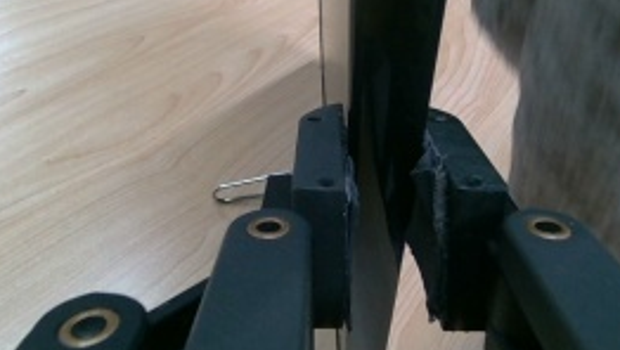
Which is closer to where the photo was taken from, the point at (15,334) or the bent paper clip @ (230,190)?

The point at (15,334)

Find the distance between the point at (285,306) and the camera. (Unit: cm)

6.2 cm

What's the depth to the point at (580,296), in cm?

6.1 cm

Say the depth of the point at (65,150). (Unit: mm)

308 mm

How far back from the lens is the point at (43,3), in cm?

38.2 cm

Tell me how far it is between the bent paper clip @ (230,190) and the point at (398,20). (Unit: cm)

25.8 cm

